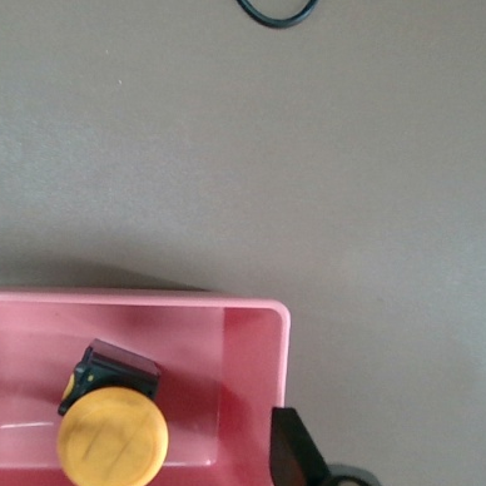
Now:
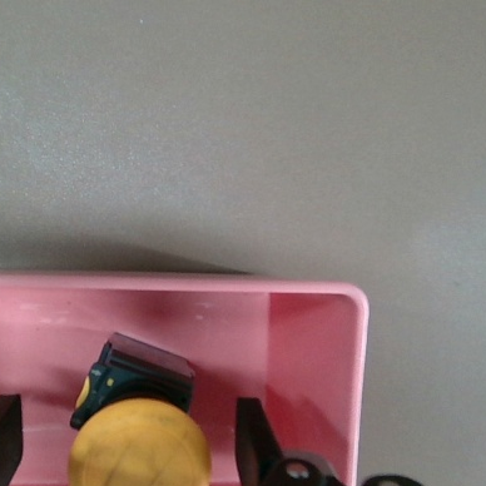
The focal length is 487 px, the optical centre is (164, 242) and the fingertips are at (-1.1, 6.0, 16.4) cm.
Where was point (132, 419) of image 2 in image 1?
[107, 402]
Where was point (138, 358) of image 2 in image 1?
[114, 360]
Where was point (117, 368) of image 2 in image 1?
[96, 367]
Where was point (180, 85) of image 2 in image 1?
[152, 135]
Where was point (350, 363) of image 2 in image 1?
[278, 363]
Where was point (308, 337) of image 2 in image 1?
[251, 343]
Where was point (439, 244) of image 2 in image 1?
[364, 267]
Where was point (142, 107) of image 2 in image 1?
[119, 152]
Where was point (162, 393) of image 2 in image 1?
[132, 386]
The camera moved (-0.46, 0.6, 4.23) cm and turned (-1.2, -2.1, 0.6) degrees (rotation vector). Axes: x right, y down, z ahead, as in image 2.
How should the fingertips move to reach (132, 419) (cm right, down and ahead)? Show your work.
Match in image 1: (107, 402)
Lens distortion: small
Corrected for the turn = (107, 402) rotated by (1.2, 2.1, -0.6) degrees = (127, 391)
Parallax in y = 391 - 419 = -28 px
Pixels from centre = 391 - 242 = 149 px
Depth = (focal length · move down - pixels from centre · move ahead) / parallax = (487 · 0.6 - 149 · 4.23) / (-28) = (292.2 - 630.27) / (-28) = -338.07 / (-28) = 12.1 cm
Right of the camera = (x - centre x) · depth / focal length = (132 - 164) · 12.1 / 487 = -0.8 cm
Down from the camera = (y - centre y) · depth / focal length = (419 - 242) · 12.1 / 487 = 4.4 cm
From the fingertips = (right, down, depth) - fingertips = (-0.8, 4.4, 12.1) - (-1.1, 6.0, 16.4) = (0.3, -1.6, -4.3) cm
Between the fingers? no
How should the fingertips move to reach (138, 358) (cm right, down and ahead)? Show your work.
Match in image 1: (114, 360)
Lens distortion: small, but there's too little parallax to triangulate reliably
Estimated depth ≈ 17.8 cm
Right of the camera = (x - centre x) · depth / focal length = (138 - 164) · 17.8 / 487 = -1.0 cm
Down from the camera = (y - centre y) · depth / focal length = (358 - 242) · 17.8 / 487 = 4.2 cm
From the fingertips = (right, down, depth) - fingertips = (-1.0, 4.2, 17.8) - (-1.1, 6.0, 16.4) = (0.1, -1.8, 1.4) cm
Between the fingers? no
